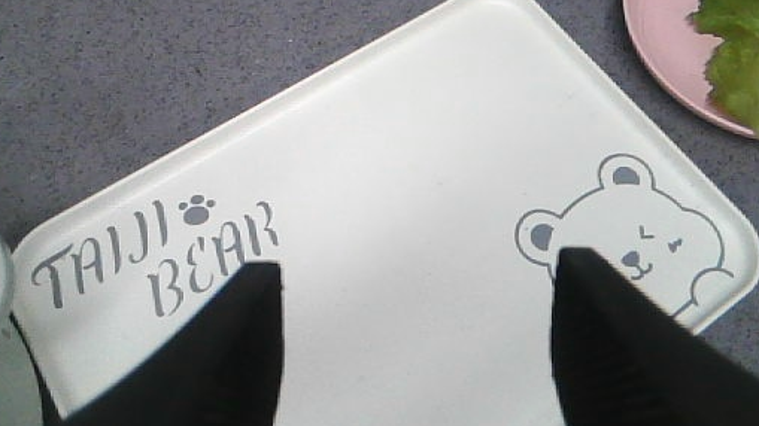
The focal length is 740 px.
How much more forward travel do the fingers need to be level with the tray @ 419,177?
30.7 cm

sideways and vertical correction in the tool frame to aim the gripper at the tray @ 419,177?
Right: 0.9 cm and down: 12.9 cm

